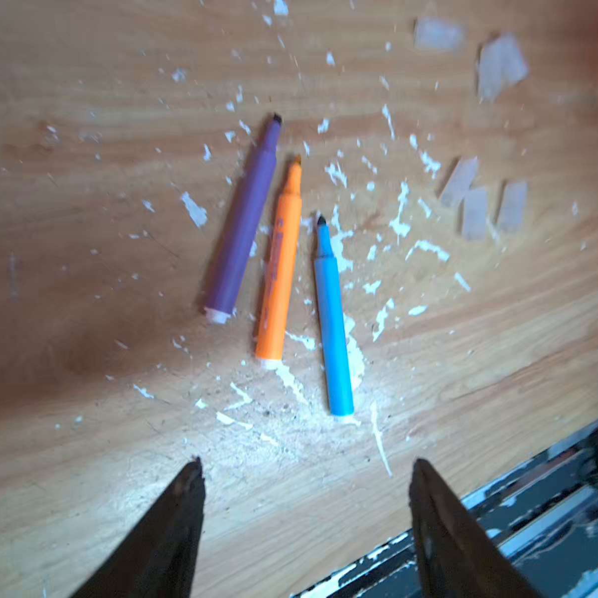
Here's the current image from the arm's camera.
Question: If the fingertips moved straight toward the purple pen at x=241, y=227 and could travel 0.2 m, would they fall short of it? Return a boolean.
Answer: False

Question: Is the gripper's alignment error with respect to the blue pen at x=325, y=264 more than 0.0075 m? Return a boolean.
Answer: True

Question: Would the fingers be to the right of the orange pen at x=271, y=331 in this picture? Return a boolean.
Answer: True

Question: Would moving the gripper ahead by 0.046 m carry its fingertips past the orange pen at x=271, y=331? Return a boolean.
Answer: False

